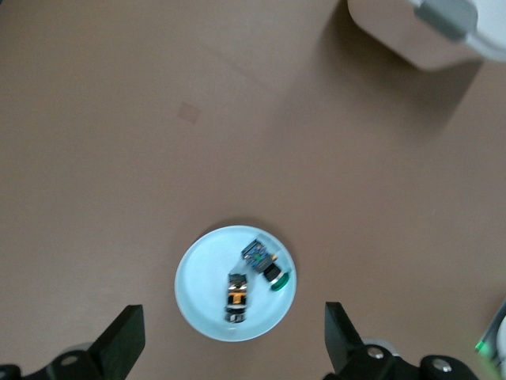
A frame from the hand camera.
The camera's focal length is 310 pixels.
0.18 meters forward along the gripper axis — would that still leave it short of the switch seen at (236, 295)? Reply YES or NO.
YES
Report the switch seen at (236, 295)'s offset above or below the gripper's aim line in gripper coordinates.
0.114 meters down
